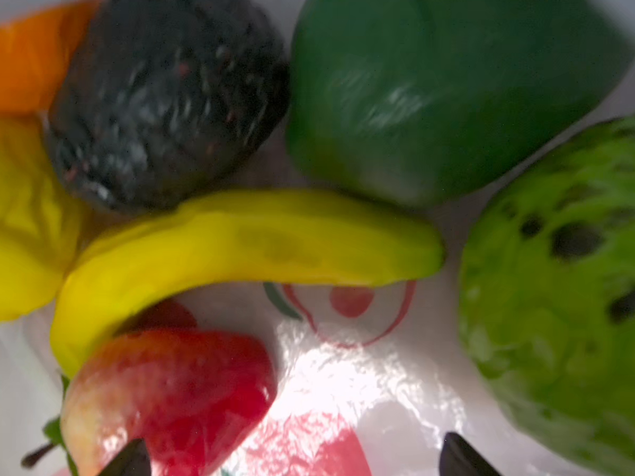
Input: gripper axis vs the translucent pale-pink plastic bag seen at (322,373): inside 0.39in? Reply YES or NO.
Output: NO
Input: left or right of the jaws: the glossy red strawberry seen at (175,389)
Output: left
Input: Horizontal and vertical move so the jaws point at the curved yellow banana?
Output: 0.5in left and 1.6in up
